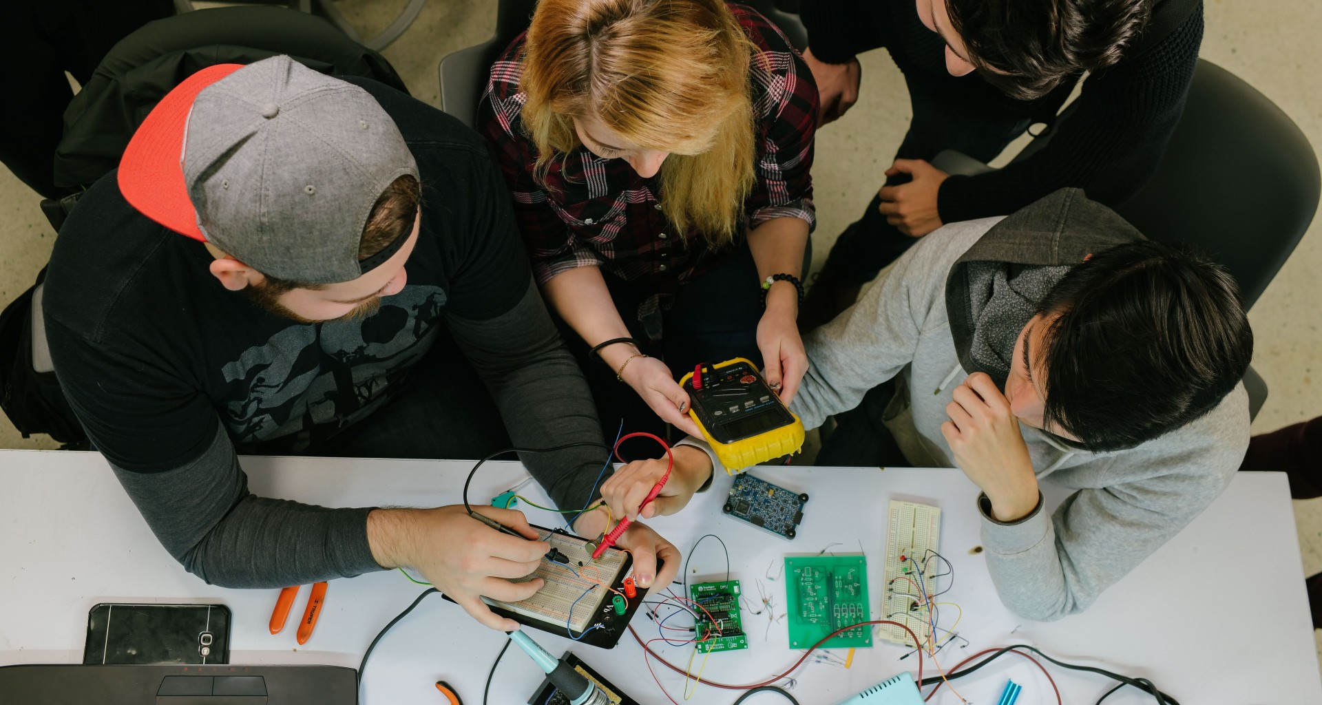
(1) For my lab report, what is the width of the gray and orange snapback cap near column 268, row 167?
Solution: ~15.9cm
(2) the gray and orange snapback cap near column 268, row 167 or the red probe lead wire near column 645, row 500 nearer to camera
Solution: The gray and orange snapback cap
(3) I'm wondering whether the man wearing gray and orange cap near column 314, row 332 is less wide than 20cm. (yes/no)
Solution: No
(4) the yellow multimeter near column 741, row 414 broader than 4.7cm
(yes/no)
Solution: Yes
